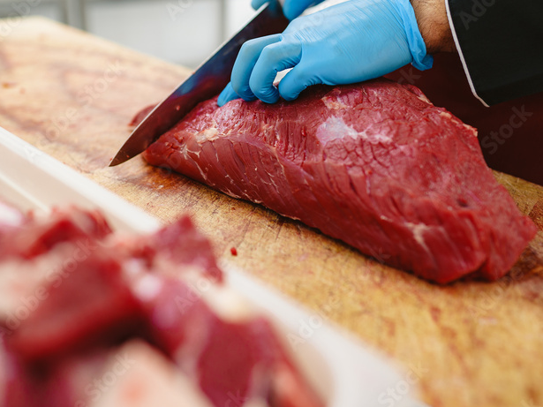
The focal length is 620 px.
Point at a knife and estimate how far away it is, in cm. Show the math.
Location: (200, 82)
Edge pixels: (109, 165), (280, 8)
Size in pixels = √((280 − 109)² + (165 − 8)²) = 232 px
Real size ≈ 22.0 cm
Depth = focal length × real size ÷ size in pixels = 620 × 22.0 ÷ 232 = 58.8 cm
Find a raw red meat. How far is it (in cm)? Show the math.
Location: (359, 175)
Edge pixels: (182, 122), (534, 228)
Size in pixels = √((534 − 182)² + (228 − 122)²) = 368 px
Real size ≈ 27.8 cm
Depth = focal length × real size ÷ size in pixels = 620 × 27.8 ÷ 368 = 46.8 cm
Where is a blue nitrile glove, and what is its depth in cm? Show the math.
Location: (332, 48)
Edge pixels: (222, 90), (415, 21)
Size in pixels = √((415 − 222)² + (90 − 21)²) = 205 px
Real size ≈ 16.8 cm
Depth = focal length × real size ÷ size in pixels = 620 × 16.8 ÷ 205 = 50.8 cm
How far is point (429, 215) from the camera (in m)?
0.43
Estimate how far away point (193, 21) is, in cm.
195.6
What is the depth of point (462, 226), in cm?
42.0
